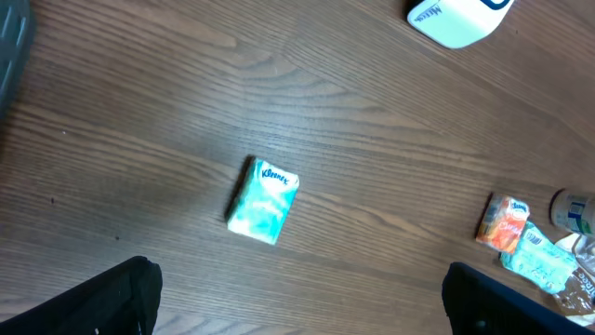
Input: Exchanging the teal wipes pack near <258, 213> with the packet near <507, 212>, does the packet near <507, 212> travel toward the image's right or left side?
[A] right
[B] left
Output: B
Input: To slide the packet near <507, 212> toward the teal wipes pack, which way should I push it, right or left, from the camera's view?
[A] left
[B] right
Output: A
